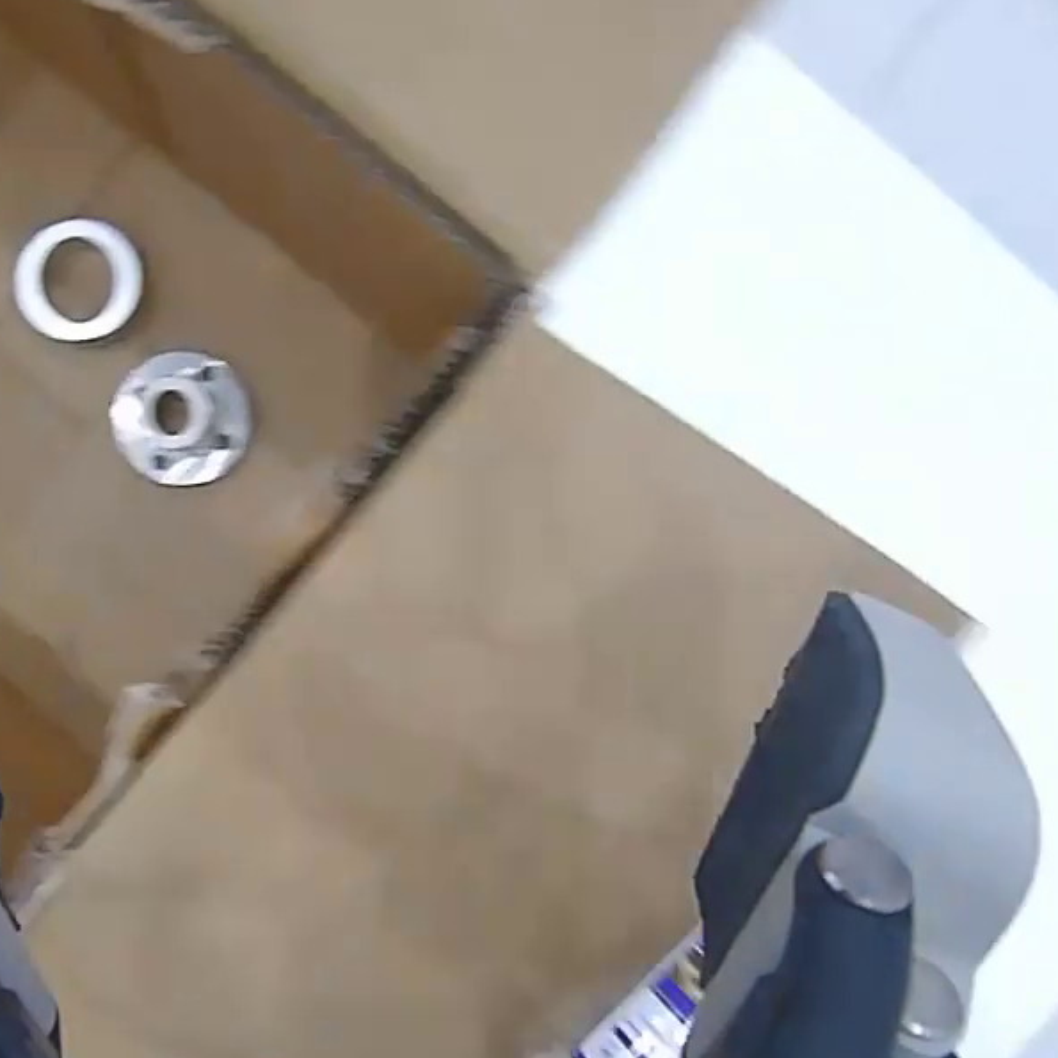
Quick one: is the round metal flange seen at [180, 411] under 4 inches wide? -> yes
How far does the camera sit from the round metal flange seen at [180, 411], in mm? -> 367
